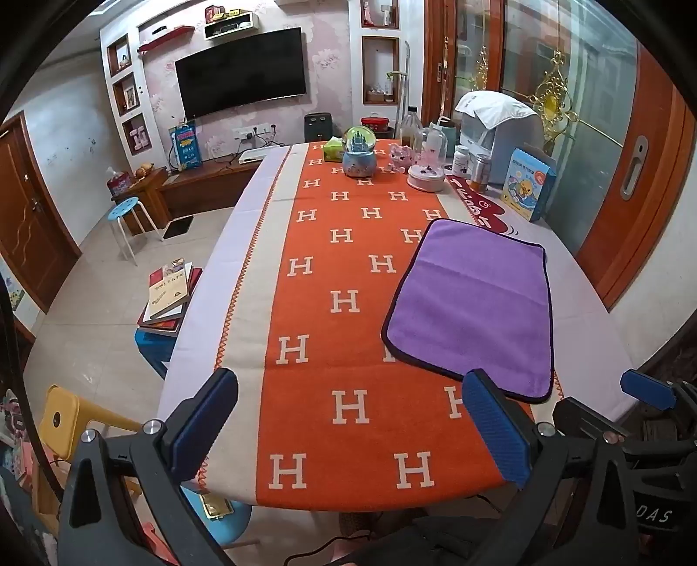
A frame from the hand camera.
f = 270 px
Q: What distance separates the spot at pixel (391, 67) from the camera, in centimeters? Roughly is fine. Tell me briefly.
A: 153 centimetres from the camera.
Q: For the log: distance between the spot at pixel (566, 318) and the spot at pixel (310, 305), in centimeters? Roughly is fine. Tell me briefly.
A: Close to 48 centimetres.
Q: Order the spot at pixel (310, 305) and the spot at pixel (502, 160) by distance to the camera: which is closest? Tell me briefly.
A: Looks like the spot at pixel (310, 305).
Q: Can you tell how much farther the camera is from the spot at pixel (566, 318) than from the spot at pixel (531, 410), in centimeters? Roughly is fine. Answer in a sentence.
A: The spot at pixel (566, 318) sits 10 centimetres further back.
Q: Camera distance of the spot at pixel (213, 427), in centimeters? Roughly is fine. Tell me briefly.
A: 8 centimetres, roughly.
